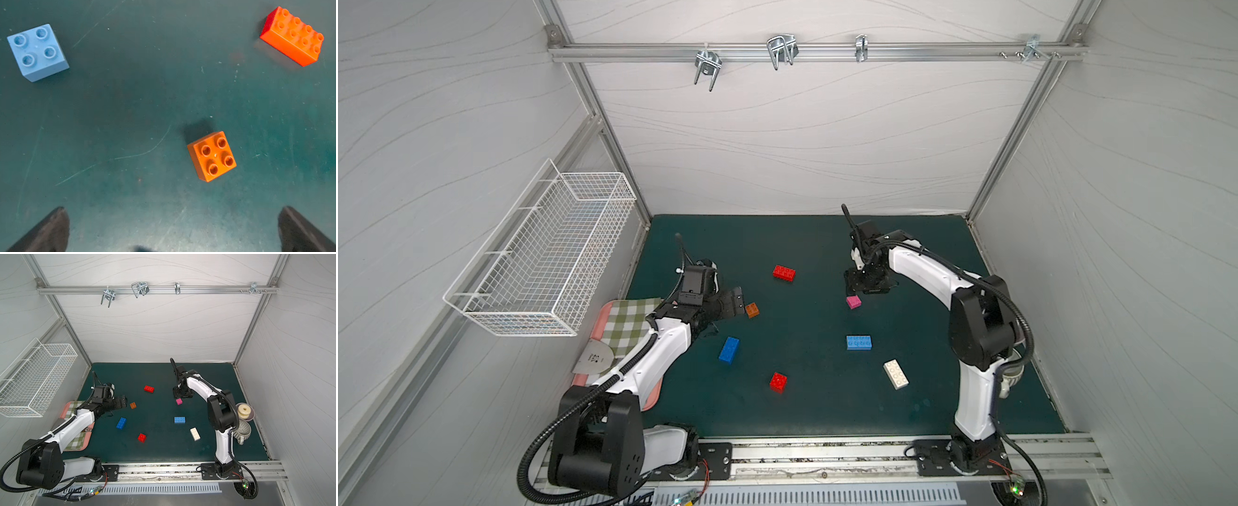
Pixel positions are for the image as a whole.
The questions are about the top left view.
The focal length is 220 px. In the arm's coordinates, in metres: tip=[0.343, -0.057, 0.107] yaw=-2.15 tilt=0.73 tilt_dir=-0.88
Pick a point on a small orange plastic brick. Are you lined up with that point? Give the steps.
Small orange plastic brick: at (212, 156)
Going straight down, the gripper lands at: (146, 191)
Gap right in the picture ≈ 0.053 m
Gap up in the picture ≈ 0.026 m
Picture right, in the arm's axes = (cos(yaw), sin(yaw)) = (cos(-2.15), sin(-2.15)) = (-0.547, -0.837)
Picture up, in the arm's axes = (-sin(yaw), cos(yaw)) = (0.837, -0.547)
Move = gap right × picture right + gap up × picture up = 0.053 × (-0.547, -0.837) + 0.026 × (0.837, -0.547) = (-0.007, -0.059) m
Goal = tip + move = (0.343, -0.057) + (-0.007, -0.059) = (0.336, -0.116) m
Length of the move = √((-0.007)² + (-0.059)²) = 0.059 m
Lined up (within 0.02 m)? 0.059 ≥ 0.02, so no
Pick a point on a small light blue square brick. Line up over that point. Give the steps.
Small light blue square brick: at (38, 53)
Going straight down, the gripper lands at: (146, 191)
Gap right in the picture ≈ -0.091 m
Gap up in the picture ≈ 0.102 m
Picture right, in the arm's axes = (cos(yaw), sin(yaw)) = (cos(-2.15), sin(-2.15)) = (-0.547, -0.837)
Picture up, in the arm's axes = (-sin(yaw), cos(yaw)) = (0.837, -0.547)
Move = gap right × picture right + gap up × picture up = -0.091 × (-0.547, -0.837) + 0.102 × (0.837, -0.547) = (0.135, 0.020) m
Goal = tip + move = (0.343, -0.057) + (0.135, 0.020) = (0.478, -0.037) m
Length of the move = √(0.135² + 0.020²) = 0.136 m
Lined up before the move (within 0.02 m)? 0.136 ≥ 0.02, so no
